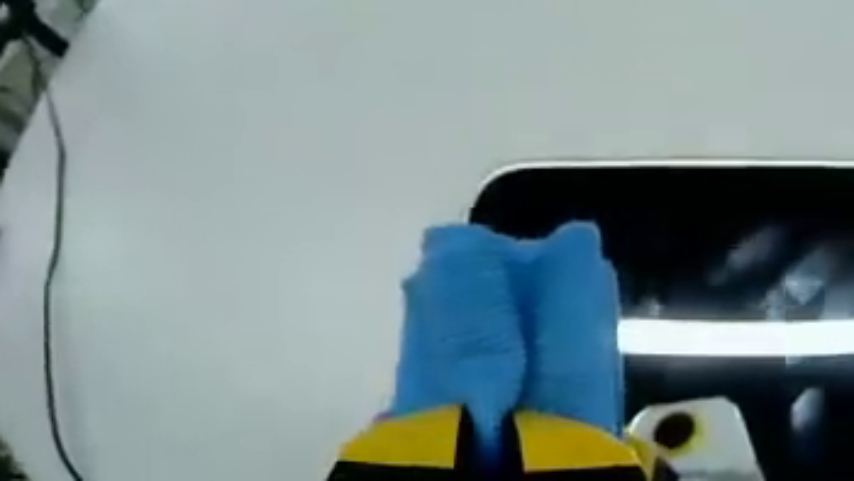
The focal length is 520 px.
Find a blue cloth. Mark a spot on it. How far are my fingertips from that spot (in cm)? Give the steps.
Where the fingertips would meet: at (505, 390), depth ≈ 12.8 cm
Blue cloth: at (513, 321), depth ≈ 11.3 cm
Forward = object depth − fingertip depth = 11.3 − 12.8 = -1.5 cm
Right of the fingertips ≈ 0.0 cm
Down from the fingertips ≈ -2.4 cm
Distance = √(forward² + right² + down²) = √((-1.5)² + 0.0² + (-2.4)²) = 2.8 cm
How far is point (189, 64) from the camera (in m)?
0.309
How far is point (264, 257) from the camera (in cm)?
19.5
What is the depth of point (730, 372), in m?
0.112
